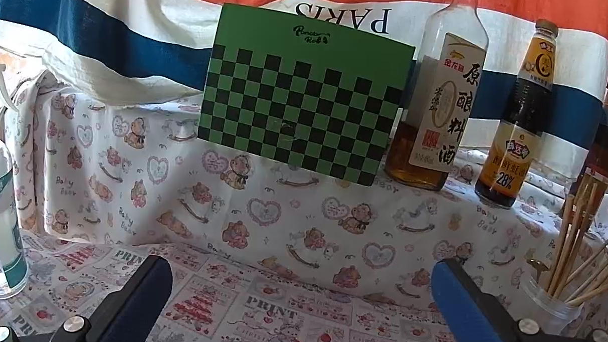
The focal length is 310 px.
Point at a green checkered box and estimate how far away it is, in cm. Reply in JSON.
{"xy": [306, 106], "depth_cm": 25.9}
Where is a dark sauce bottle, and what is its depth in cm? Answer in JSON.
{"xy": [517, 121], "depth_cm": 29.3}
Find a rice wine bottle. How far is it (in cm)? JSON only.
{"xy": [446, 96], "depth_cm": 27.2}
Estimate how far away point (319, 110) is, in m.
0.26
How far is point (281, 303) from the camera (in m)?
0.30
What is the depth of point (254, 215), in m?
0.32
